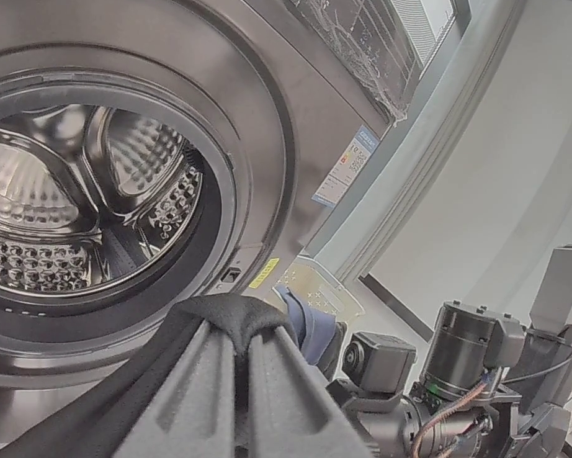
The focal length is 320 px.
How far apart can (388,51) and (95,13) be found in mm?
296

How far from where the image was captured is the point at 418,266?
2385 millimetres

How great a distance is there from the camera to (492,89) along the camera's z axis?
2.083 metres

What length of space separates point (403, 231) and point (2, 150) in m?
2.467

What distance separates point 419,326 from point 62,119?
2514 millimetres

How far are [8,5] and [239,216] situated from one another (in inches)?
11.11

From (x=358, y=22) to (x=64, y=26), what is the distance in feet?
0.822

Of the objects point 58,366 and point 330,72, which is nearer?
point 330,72

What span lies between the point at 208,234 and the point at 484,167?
239.4cm

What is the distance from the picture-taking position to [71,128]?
16.16 inches

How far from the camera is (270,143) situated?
0.307 m

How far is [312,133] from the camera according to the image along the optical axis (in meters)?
0.323

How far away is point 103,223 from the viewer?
1.873ft

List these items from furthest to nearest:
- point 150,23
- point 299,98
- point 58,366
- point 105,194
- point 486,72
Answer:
point 486,72, point 105,194, point 58,366, point 299,98, point 150,23

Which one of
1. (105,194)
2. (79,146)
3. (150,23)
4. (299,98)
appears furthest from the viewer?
(105,194)

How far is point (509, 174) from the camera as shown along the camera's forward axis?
81.88 inches

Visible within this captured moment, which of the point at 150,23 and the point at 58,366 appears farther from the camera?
the point at 58,366

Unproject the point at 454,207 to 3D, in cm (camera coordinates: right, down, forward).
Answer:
(122.7, -10.9, 226.9)

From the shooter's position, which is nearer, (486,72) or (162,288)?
(162,288)

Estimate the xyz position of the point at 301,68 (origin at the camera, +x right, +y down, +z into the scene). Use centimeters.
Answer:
(1.6, -13.8, 25.8)

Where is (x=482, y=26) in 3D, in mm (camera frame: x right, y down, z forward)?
(1341, -1211, 1676)

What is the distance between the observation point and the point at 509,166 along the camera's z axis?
207.6 cm

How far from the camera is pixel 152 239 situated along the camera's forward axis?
583 mm
